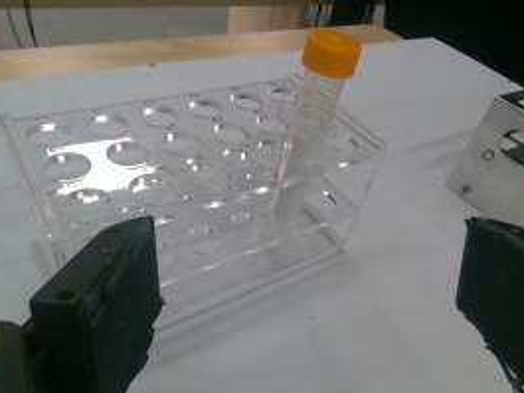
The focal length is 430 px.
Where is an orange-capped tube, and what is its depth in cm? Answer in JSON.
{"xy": [333, 48], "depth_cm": 15.5}
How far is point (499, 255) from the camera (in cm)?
8.6
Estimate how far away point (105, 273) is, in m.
0.073
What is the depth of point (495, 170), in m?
0.290
